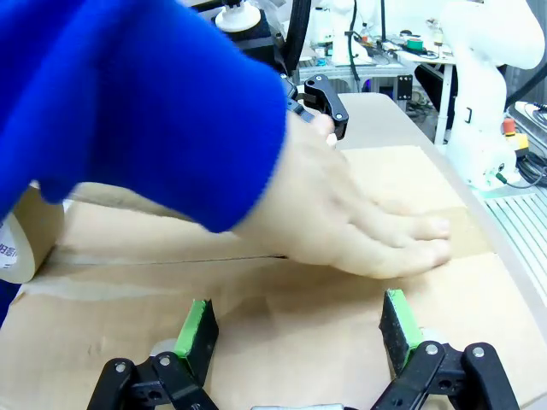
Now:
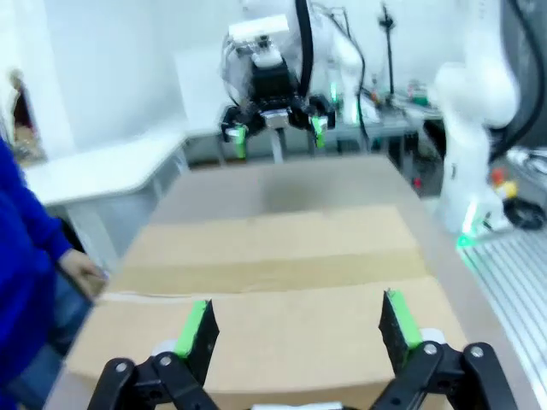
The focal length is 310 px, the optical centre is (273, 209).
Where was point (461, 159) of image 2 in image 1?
[476, 102]
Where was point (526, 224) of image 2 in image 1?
[541, 180]
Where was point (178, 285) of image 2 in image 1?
[120, 267]
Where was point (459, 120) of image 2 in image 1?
[473, 60]
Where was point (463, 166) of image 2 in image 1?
[478, 110]
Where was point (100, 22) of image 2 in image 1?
out of view
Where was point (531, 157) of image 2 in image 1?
[541, 109]
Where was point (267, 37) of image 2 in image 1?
out of view
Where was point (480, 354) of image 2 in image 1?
on the gripper
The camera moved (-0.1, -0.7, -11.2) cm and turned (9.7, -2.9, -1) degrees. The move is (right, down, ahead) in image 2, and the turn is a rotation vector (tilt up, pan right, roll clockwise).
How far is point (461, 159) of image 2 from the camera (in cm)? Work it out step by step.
Match in image 1: (476, 102)
Lens distortion: too large to triangulate
Depth by eye ~ 61.7 cm
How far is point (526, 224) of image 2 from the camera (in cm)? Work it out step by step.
Match in image 1: (541, 180)
Lens distortion: too large to triangulate
Depth by eye ~ 65.0 cm
